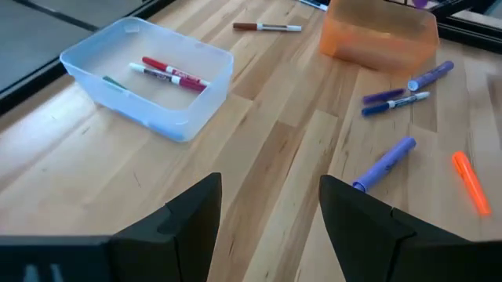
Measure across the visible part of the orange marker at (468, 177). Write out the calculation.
True size ≈ 8.5 cm
Endpoints: (456, 152), (487, 215)
Size in the image = √((487 − 456)² + (215 − 152)²) = 70 px
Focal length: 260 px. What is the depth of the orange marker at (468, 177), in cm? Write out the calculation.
Distance from the camera = focal length × true size ÷ size in the image = 260 × 8.5 ÷ 70 = 31.6 cm
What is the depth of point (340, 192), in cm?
8.8
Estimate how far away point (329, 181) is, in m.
0.10
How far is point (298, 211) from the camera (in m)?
0.28
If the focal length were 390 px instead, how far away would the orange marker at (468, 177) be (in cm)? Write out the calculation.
Distance from the camera = focal length × true size ÷ size in the image = 390 × 8.5 ÷ 70 = 47.4 cm
